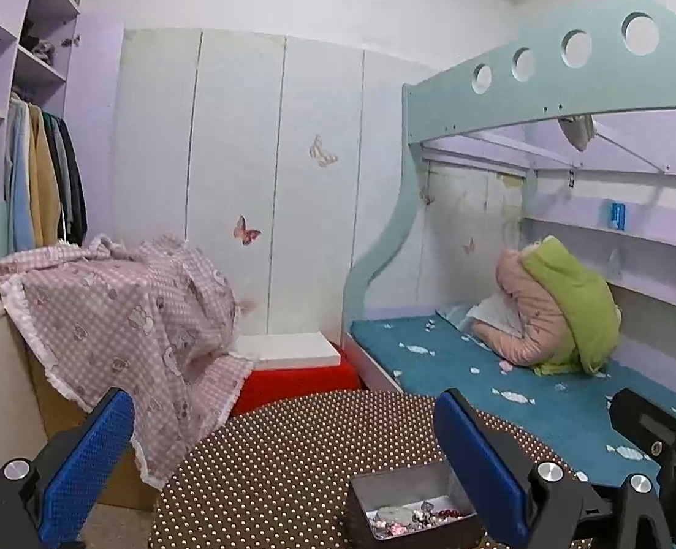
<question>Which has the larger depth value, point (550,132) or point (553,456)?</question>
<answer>point (550,132)</answer>
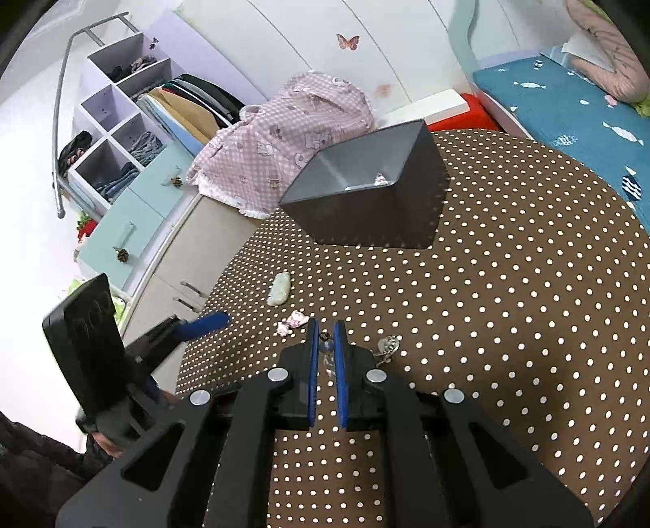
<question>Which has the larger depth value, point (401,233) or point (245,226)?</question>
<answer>point (245,226)</answer>
